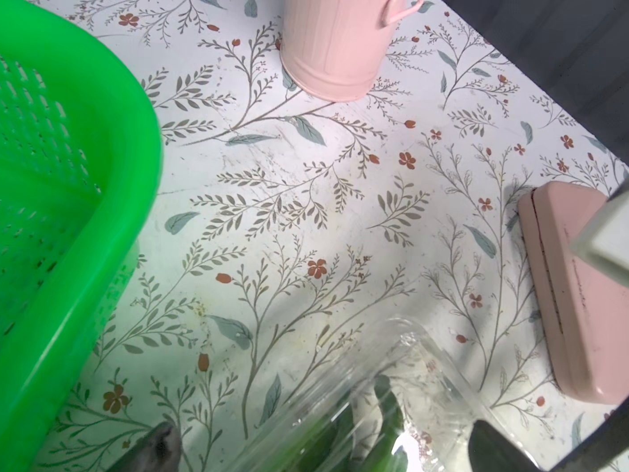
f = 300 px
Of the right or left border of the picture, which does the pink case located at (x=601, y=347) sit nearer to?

Right

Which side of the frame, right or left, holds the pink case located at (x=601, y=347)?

Right

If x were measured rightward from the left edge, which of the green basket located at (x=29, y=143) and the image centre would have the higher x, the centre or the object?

The centre

